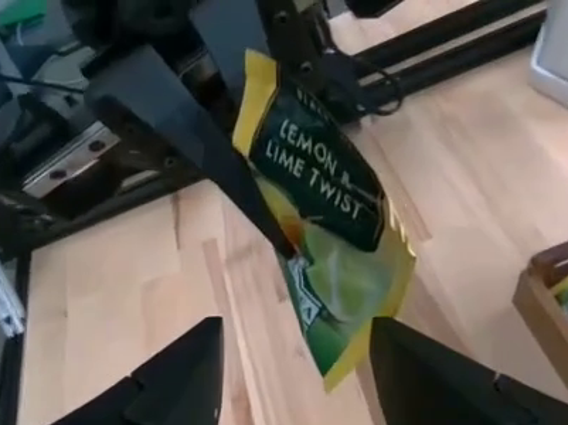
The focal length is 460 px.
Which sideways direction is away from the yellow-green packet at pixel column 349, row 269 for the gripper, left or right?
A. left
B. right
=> A
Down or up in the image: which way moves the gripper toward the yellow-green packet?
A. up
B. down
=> A
